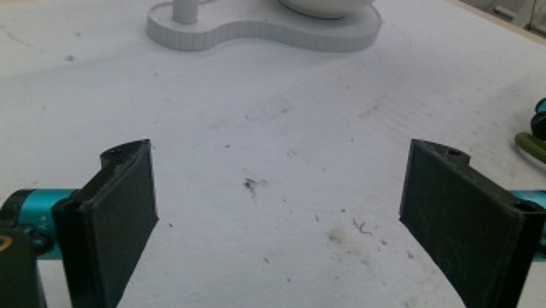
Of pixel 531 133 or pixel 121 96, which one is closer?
pixel 121 96

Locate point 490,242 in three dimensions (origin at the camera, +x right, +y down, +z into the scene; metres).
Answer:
(0.044, 0.018, 0.077)

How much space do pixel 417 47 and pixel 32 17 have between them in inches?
14.28

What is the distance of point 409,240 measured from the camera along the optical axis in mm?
192

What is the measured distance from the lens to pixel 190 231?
6.47 inches

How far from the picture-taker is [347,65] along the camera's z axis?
32.5 cm

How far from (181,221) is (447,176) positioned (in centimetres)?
11.7

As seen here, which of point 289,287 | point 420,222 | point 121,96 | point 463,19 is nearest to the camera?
point 420,222

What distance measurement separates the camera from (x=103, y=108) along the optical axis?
8.27 inches

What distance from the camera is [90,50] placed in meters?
0.251

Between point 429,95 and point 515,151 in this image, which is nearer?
point 515,151

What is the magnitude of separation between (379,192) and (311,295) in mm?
83

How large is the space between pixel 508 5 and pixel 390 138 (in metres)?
3.455

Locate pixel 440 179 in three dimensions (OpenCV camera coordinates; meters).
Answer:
(0.042, 0.006, 0.093)

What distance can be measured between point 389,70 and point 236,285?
25.8 cm

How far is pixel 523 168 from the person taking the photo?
0.883 feet

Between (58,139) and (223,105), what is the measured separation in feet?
0.332

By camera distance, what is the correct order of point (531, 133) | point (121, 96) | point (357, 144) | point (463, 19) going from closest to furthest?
1. point (121, 96)
2. point (357, 144)
3. point (531, 133)
4. point (463, 19)

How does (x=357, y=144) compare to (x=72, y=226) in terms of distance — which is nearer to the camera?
(x=72, y=226)

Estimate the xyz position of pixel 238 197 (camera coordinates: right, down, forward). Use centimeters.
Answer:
(-1.8, 2.3, 18.6)

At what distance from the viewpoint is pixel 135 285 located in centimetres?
14.0

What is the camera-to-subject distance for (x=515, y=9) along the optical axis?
2962 millimetres

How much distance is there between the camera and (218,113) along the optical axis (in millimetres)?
233
